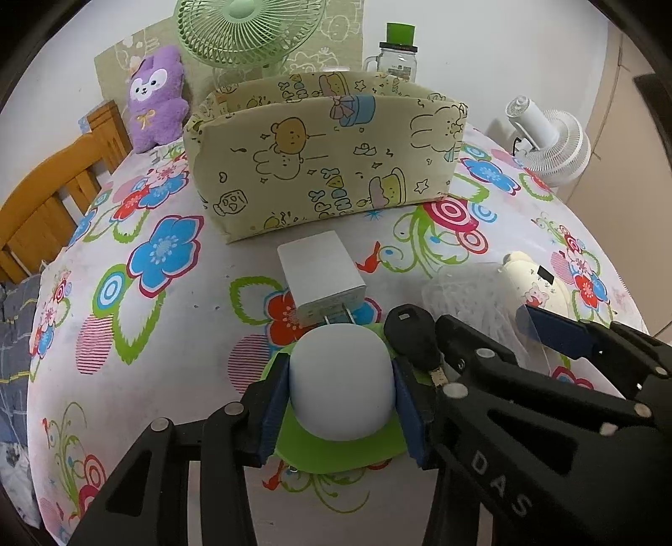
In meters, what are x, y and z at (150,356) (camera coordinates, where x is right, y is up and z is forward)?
(-0.127, -0.042, 0.135)

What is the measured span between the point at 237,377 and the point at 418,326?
0.10m

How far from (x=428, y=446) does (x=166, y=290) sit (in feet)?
0.64

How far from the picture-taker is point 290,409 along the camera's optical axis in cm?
11.6

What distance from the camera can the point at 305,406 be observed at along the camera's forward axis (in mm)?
97

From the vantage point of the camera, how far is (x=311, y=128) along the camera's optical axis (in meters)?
0.13

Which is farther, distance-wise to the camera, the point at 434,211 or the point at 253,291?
the point at 434,211

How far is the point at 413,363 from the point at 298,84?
283 millimetres

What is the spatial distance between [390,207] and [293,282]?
0.12 meters

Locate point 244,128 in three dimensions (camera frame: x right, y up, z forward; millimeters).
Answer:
(-52, 90, 112)

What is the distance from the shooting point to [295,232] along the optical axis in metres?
0.19

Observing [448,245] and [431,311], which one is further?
[448,245]

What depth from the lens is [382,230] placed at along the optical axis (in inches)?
7.72

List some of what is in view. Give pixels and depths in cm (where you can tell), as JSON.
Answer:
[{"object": "white charger plug", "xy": [321, 279], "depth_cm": 14.0}, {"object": "green fan", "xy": [248, 30]}, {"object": "wooden chair", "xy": [50, 201]}, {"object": "purple plush", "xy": [157, 100]}, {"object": "cartoon-print fabric bin", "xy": [323, 155], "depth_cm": 14.5}, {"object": "black car key", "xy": [414, 336], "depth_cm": 13.0}]

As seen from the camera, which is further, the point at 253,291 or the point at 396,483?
the point at 253,291

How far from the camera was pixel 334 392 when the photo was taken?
99 mm

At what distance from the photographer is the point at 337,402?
0.315ft

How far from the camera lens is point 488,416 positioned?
0.05m
